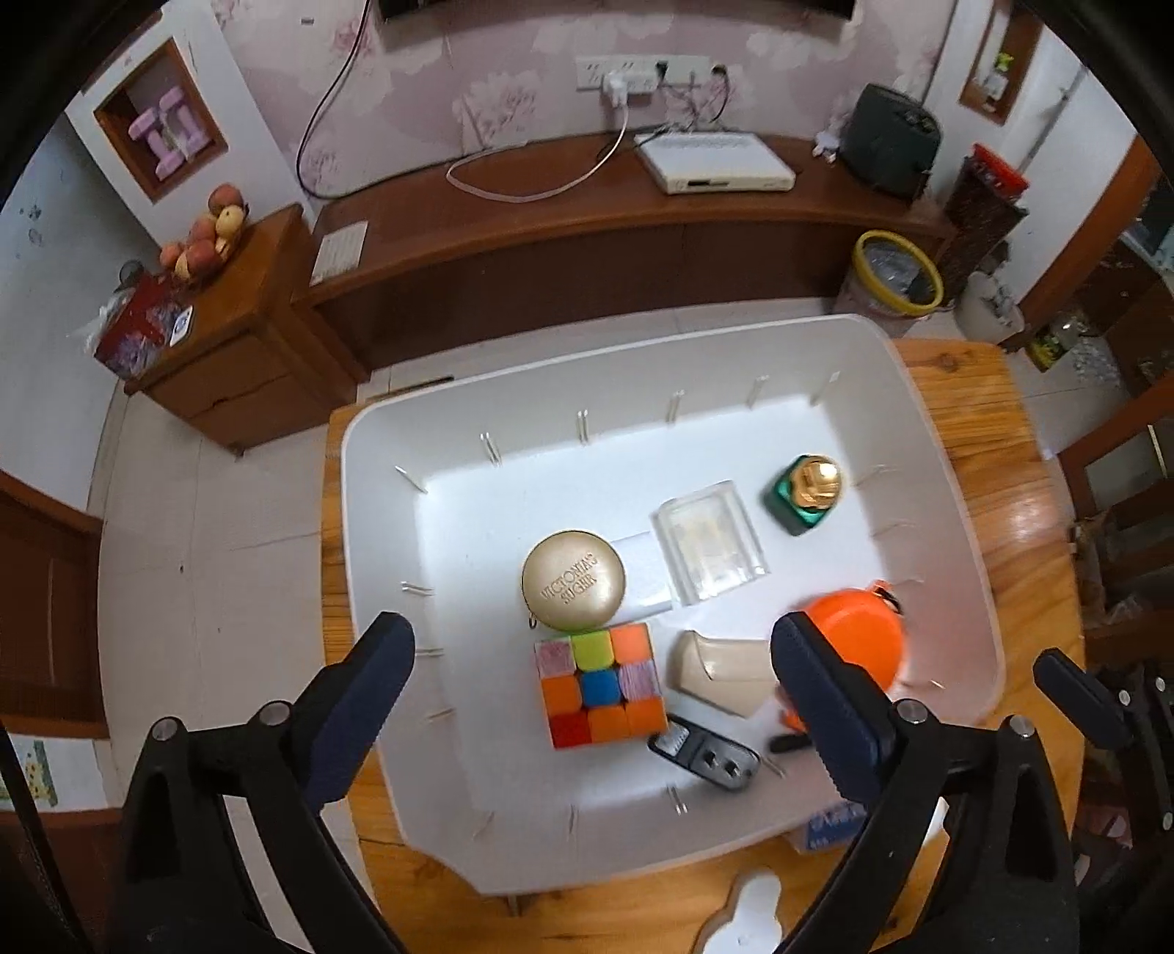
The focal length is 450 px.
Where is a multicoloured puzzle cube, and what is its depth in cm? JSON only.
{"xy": [601, 684], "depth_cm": 19.3}
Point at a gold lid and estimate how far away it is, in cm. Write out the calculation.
Location: (572, 577)
Opposite edges: (521, 581), (625, 581)
Size in pixels = 625 - 521 = 104 px
Real size ~ 5.2 cm
Distance = focal length * real size / size in pixels = 450 * 5.2 / 104 = 22.5 cm
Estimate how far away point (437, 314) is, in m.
0.95
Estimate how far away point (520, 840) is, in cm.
18.3
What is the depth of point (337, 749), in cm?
6.7
